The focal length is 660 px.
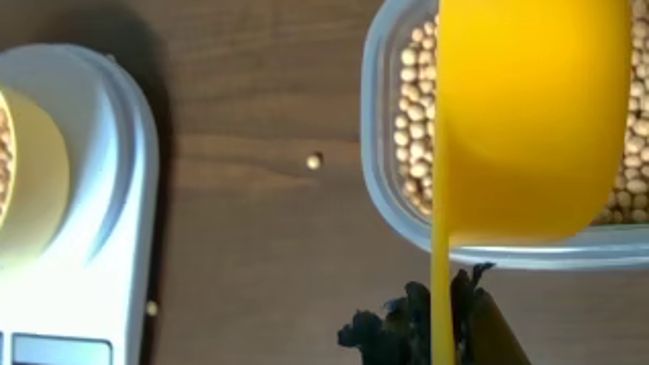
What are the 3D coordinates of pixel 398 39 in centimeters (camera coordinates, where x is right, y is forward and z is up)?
(3.1, 26.7, 5.9)

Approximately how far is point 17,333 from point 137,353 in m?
0.072

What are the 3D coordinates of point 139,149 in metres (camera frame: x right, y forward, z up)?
(-0.096, 0.370, 0.018)

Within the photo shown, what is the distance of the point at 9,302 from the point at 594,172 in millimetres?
368

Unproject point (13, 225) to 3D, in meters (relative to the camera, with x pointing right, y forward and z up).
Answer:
(-0.138, 0.326, -0.018)

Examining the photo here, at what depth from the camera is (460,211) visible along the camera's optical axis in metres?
0.098

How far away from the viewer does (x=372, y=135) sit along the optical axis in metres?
0.258

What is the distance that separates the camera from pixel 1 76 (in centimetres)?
39.8

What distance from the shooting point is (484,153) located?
0.092 m

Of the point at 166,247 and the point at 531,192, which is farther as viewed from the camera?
the point at 166,247

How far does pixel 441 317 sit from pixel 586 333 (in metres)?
0.235

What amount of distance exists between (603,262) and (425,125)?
85 mm

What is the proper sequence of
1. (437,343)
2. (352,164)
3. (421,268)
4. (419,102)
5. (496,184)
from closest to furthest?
(437,343)
(496,184)
(419,102)
(421,268)
(352,164)

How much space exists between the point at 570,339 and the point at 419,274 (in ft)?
0.244

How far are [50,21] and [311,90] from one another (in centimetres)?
20.1

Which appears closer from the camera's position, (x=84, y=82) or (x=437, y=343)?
(x=437, y=343)

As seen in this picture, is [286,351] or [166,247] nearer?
[286,351]

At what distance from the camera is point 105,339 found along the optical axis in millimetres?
364

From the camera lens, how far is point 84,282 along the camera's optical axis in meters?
0.372

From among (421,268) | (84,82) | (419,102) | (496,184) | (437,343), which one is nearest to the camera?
(437,343)

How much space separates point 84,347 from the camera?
369mm

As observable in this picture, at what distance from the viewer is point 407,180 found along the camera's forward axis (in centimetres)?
25.8

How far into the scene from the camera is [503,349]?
0.248 ft
